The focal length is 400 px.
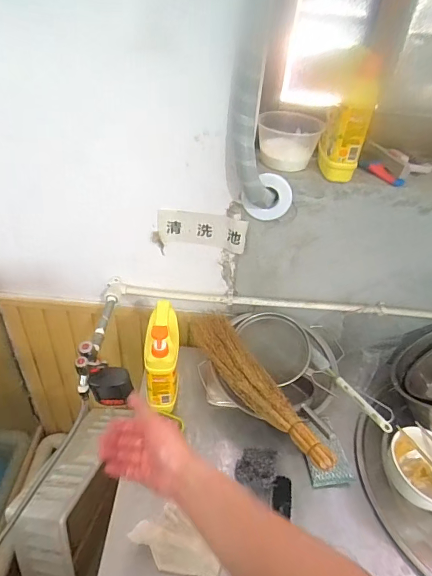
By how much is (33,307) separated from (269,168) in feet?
2.278

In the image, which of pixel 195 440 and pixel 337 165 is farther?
pixel 195 440

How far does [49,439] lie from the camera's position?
1377mm

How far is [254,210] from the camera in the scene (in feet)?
2.763

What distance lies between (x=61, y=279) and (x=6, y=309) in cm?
18.6

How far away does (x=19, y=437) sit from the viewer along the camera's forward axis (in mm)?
1335

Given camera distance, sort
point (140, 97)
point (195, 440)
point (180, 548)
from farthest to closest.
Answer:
point (195, 440) > point (140, 97) > point (180, 548)

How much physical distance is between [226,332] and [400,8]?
698 millimetres

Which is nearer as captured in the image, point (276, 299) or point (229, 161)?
point (229, 161)

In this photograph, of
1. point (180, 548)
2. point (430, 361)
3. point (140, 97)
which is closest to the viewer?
point (180, 548)

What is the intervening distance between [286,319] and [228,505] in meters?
0.549

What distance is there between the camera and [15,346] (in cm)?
115.4

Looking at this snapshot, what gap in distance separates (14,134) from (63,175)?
4.57 inches

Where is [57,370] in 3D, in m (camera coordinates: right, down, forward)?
(-0.483, 0.250, 1.222)

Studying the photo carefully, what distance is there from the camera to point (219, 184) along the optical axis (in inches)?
32.19

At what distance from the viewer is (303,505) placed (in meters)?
0.772

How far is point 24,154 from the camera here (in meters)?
0.823

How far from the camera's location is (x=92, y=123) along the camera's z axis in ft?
2.614

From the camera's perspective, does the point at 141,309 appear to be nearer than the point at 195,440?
No

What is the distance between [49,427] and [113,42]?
1210mm

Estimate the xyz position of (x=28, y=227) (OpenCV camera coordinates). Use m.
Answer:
(-0.429, -0.138, 0.921)

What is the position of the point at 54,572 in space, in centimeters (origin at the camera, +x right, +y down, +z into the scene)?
(-37.6, 66.0, 93.2)

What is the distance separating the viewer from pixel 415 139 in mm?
834
